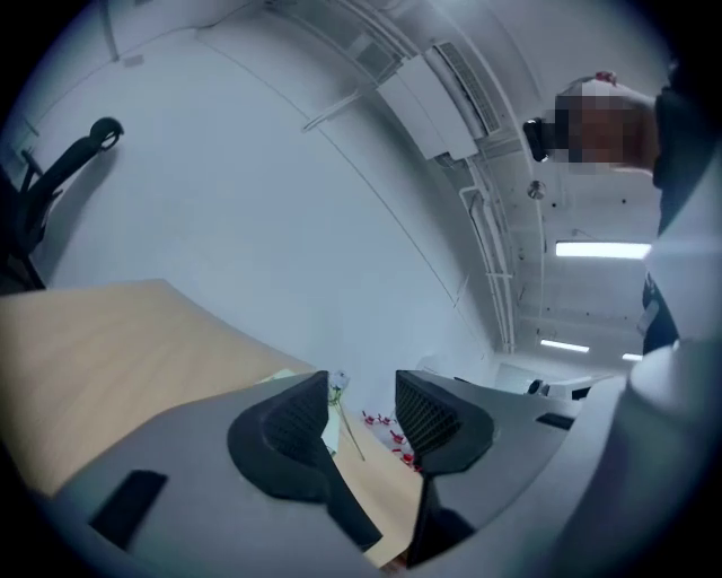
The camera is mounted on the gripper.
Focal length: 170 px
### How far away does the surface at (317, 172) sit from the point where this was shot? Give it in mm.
1009 mm.

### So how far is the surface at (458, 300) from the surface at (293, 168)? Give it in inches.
95.9 in.

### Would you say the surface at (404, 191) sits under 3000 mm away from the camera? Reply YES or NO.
YES.

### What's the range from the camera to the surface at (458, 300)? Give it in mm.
2243 mm.

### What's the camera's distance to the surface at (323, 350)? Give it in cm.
110.4 cm.

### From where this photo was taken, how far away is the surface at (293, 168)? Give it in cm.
91.5 cm.

